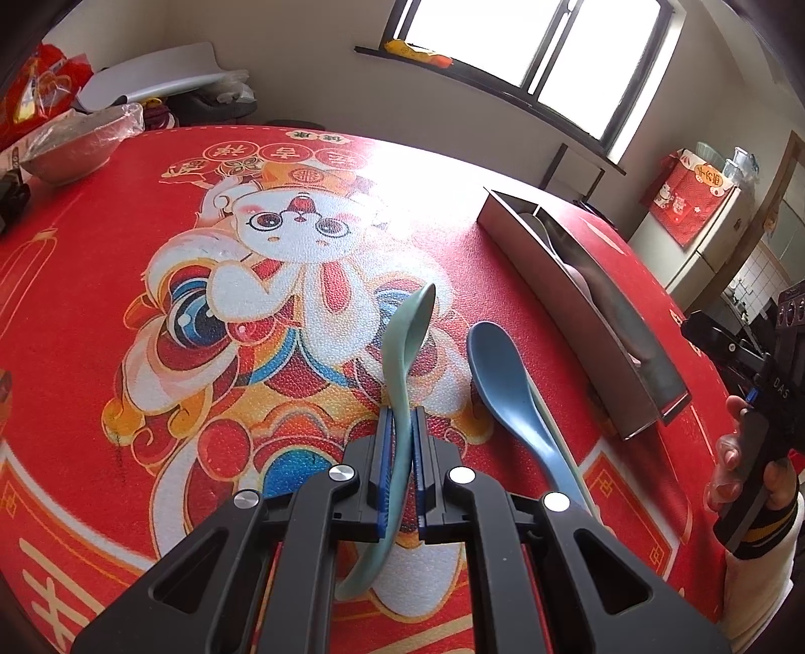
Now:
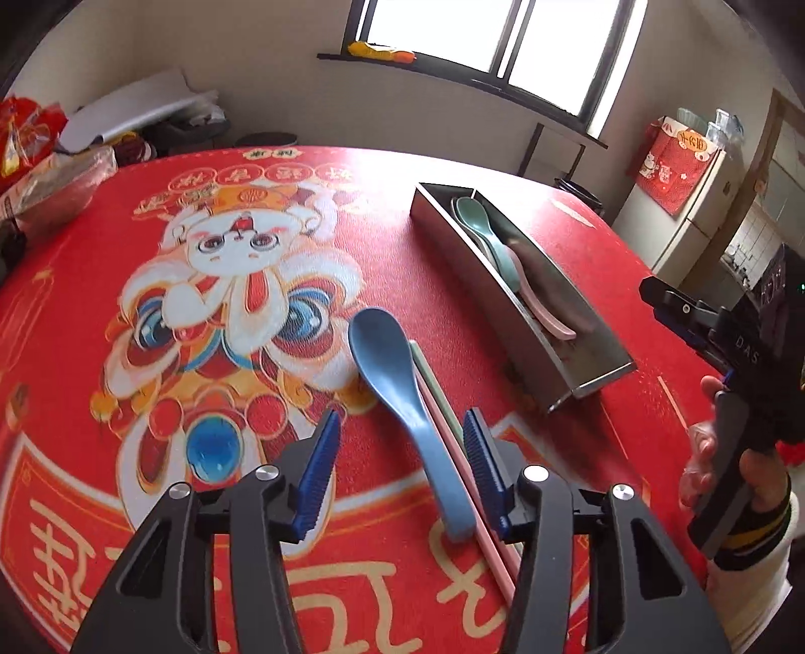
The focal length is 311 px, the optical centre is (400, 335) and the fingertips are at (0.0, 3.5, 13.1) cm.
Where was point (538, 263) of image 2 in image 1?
[604, 288]
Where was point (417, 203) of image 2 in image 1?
[487, 211]
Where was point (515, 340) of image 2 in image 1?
[602, 363]
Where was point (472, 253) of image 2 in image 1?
[560, 270]
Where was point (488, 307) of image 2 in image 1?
[570, 328]
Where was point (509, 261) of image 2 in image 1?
[581, 283]
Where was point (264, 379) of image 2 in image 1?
[365, 399]
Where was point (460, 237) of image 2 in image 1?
[545, 252]
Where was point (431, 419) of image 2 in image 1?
[556, 445]
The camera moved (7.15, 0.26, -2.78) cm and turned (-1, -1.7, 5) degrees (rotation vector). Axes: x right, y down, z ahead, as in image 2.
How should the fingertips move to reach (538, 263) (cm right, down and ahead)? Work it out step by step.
Same point in image 1: (604, 288)
Lens distortion: too large to triangulate
Estimated depth ≈ 28.3 cm
Right of the camera ≈ 13.8 cm
Down from the camera ≈ -7.1 cm
Offset = (right, down, depth) - fingertips = (13.8, -7.1, 28.3) - (0.0, 3.5, 13.1) = (13.8, -10.6, 15.2) cm
Would the fingertips close on that exact spot? no
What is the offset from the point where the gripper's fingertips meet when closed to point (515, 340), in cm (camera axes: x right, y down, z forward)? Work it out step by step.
Same point in image 1: (602, 363)
Lens distortion: too large to triangulate
Estimated depth ≈ 21.6 cm
Right of the camera ≈ 8.5 cm
Down from the camera ≈ 0.4 cm
Offset = (right, down, depth) - fingertips = (8.5, 0.4, 21.6) - (0.0, 3.5, 13.1) = (8.5, -3.1, 8.5) cm
Would the fingertips close on that exact spot? no
